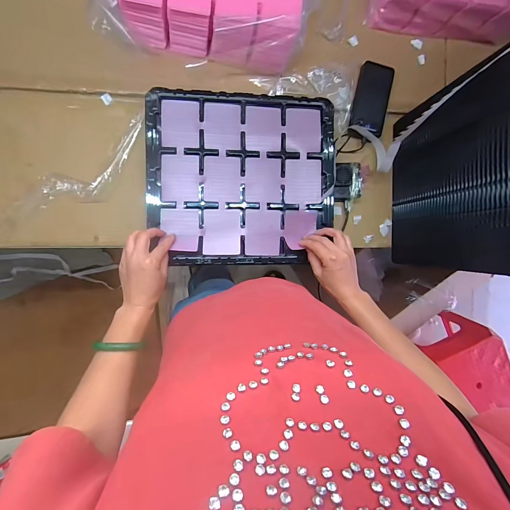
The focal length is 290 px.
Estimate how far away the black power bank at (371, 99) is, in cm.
63.8
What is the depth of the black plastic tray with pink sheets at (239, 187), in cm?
57.1
